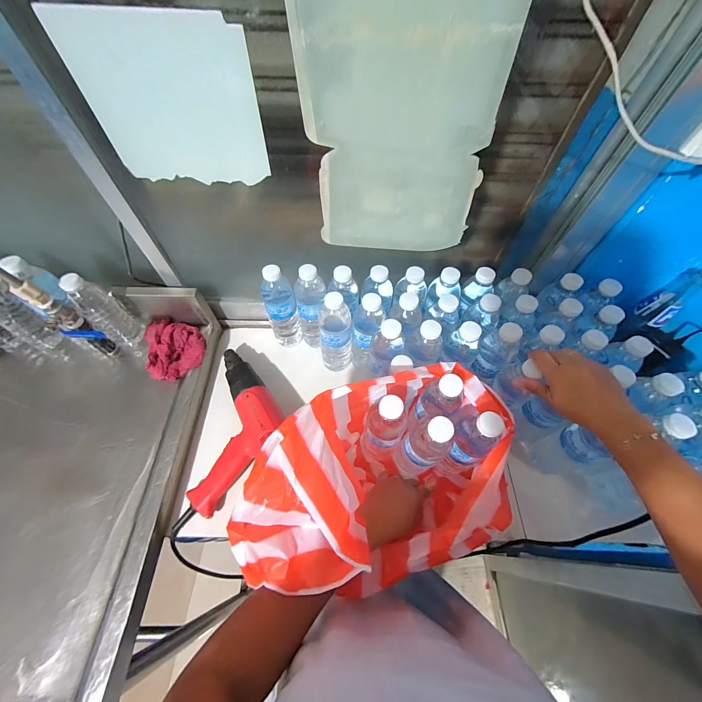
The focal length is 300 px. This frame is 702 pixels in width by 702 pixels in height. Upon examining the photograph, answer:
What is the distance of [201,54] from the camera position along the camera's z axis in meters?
0.319

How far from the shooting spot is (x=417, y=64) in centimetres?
31.8

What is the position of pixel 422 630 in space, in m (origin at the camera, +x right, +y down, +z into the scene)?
(0.073, 0.287, 0.306)

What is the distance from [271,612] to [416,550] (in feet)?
0.588

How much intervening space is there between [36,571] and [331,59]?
77.9 centimetres

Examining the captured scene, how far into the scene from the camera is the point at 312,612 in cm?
32.9

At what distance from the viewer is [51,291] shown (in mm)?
473

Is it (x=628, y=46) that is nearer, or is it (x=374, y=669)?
(x=374, y=669)

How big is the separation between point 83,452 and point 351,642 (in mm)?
511

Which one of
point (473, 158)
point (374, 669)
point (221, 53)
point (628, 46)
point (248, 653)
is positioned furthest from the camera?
point (628, 46)

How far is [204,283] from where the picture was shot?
0.627 metres

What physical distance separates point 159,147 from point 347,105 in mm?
254

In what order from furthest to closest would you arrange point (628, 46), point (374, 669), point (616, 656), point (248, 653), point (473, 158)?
point (616, 656) → point (628, 46) → point (473, 158) → point (248, 653) → point (374, 669)

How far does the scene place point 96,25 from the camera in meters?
0.301

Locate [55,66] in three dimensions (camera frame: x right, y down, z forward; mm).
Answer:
(-331, -319, 335)

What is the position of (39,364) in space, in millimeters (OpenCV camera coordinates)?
(-673, 30, 645)

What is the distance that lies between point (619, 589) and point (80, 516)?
1076mm

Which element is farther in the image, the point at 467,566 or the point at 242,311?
the point at 467,566

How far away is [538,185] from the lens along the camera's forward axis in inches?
25.71

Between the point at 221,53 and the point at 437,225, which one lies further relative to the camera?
the point at 437,225

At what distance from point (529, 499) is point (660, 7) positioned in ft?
2.419

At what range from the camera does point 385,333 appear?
0.460 meters

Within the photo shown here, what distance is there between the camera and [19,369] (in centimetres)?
64.2
